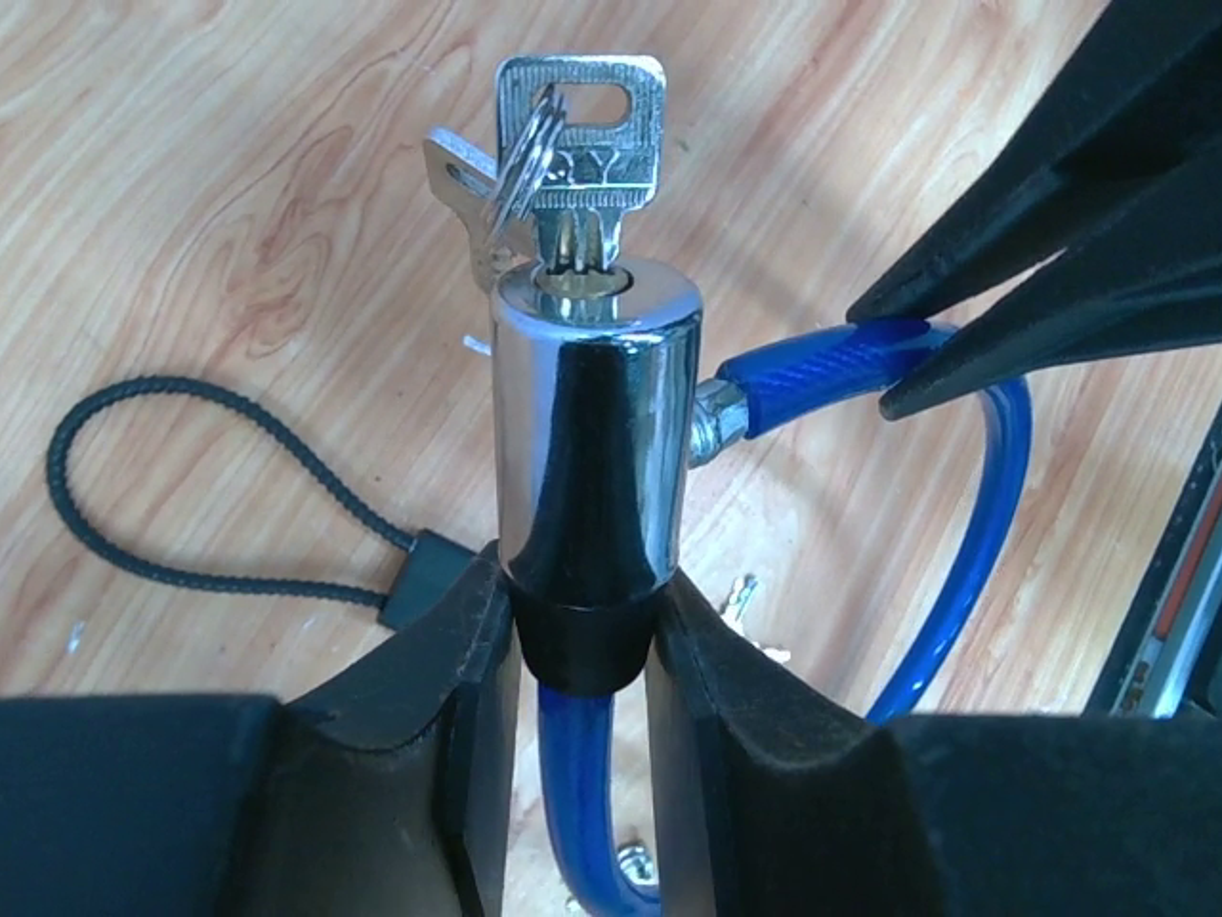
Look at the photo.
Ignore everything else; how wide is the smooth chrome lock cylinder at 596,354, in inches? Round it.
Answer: That'd be about 1 in.
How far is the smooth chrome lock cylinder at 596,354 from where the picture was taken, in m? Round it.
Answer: The camera is 0.09 m from the smooth chrome lock cylinder at 596,354.
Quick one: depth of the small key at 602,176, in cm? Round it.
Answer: Approximately 9 cm.
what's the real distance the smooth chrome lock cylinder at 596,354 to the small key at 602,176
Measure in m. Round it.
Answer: About 0.02 m.
